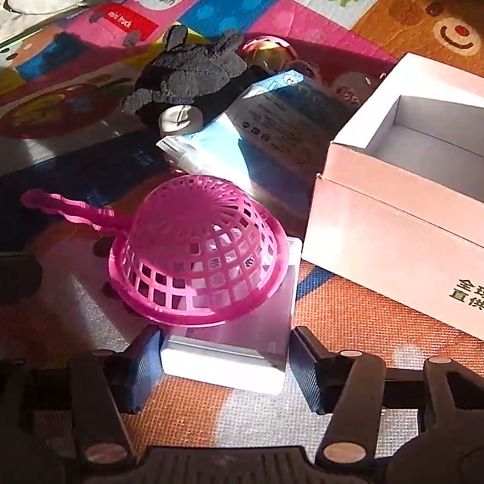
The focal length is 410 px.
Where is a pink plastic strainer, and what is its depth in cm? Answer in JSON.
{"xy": [203, 255], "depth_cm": 13.9}
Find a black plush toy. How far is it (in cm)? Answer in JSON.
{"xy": [185, 73], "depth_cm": 22.7}
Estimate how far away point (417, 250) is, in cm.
15.9
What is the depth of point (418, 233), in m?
0.155
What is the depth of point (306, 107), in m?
0.224
